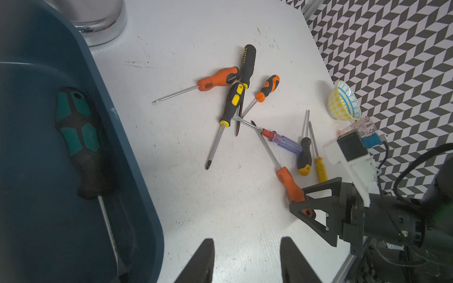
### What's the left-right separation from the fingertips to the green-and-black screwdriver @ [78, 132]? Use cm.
14.1 centimeters left

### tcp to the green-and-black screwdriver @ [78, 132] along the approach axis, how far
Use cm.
6.8 centimeters

